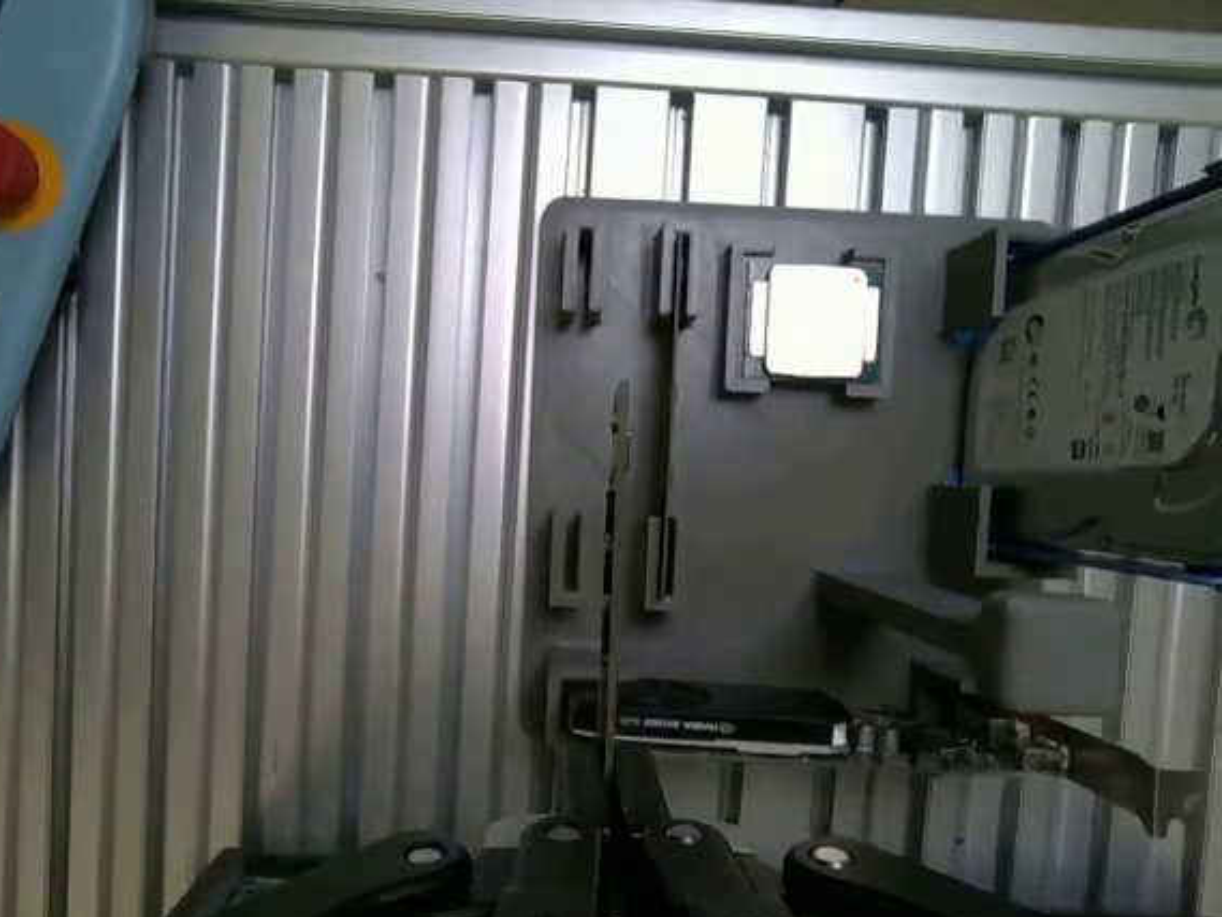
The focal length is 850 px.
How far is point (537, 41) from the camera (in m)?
0.338
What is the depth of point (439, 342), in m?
0.342
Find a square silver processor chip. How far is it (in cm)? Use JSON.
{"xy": [815, 312], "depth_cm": 32.1}
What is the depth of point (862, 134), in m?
0.340
